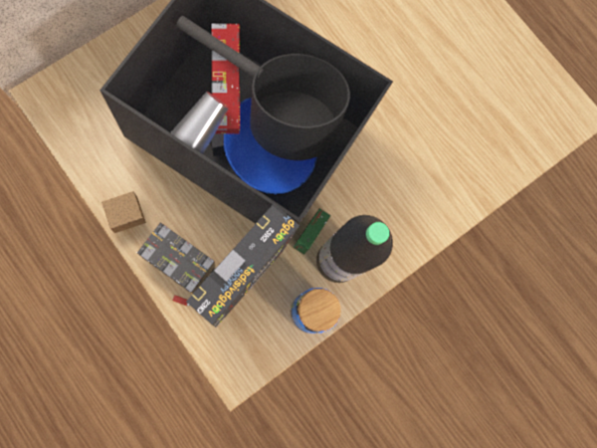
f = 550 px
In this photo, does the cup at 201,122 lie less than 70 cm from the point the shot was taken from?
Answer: No
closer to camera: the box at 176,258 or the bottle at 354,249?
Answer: The bottle
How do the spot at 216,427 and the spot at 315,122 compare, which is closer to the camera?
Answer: The spot at 315,122
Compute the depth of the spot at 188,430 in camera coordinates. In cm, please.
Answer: 173.2 cm
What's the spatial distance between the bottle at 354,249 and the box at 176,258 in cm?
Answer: 34.5 cm
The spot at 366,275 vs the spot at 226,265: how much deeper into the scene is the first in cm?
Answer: 29.8 cm
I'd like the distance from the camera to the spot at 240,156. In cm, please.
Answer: 107.2 cm
